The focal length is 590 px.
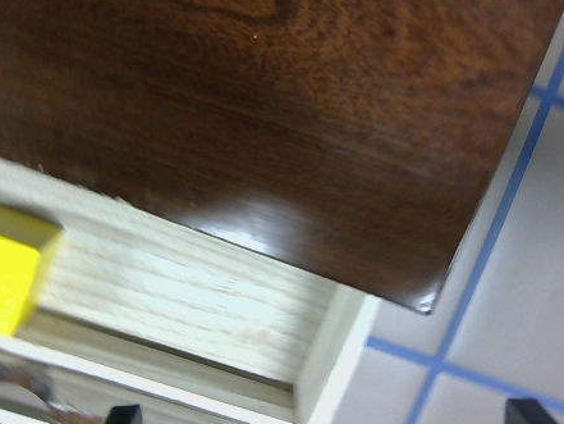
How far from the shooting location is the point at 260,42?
0.251 meters

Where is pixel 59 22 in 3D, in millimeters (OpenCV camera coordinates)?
(-91, -78, 241)

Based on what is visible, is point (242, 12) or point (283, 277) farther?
point (283, 277)

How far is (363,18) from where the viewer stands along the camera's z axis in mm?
255

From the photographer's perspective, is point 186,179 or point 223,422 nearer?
point 186,179

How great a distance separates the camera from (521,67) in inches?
10.52

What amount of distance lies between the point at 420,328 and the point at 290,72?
32.3cm

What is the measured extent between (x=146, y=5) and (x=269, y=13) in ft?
0.167

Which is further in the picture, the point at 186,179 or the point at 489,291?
the point at 489,291

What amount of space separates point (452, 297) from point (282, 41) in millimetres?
331

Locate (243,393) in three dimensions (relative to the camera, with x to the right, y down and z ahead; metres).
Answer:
(-0.023, 0.109, 0.357)

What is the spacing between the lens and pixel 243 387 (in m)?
0.364

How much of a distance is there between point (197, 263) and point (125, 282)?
0.045 m

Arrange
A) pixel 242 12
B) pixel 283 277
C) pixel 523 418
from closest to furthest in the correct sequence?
pixel 523 418, pixel 242 12, pixel 283 277

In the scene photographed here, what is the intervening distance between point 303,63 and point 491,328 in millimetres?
357

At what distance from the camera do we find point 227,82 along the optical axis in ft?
0.827

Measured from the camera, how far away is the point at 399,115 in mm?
264

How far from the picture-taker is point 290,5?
25.0 centimetres

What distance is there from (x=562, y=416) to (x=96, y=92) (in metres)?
0.503

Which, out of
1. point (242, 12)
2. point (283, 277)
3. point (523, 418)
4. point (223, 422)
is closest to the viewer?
point (523, 418)

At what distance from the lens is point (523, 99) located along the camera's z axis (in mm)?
271

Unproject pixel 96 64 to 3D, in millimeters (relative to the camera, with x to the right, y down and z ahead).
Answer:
(-77, -61, 245)

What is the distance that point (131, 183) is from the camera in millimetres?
254
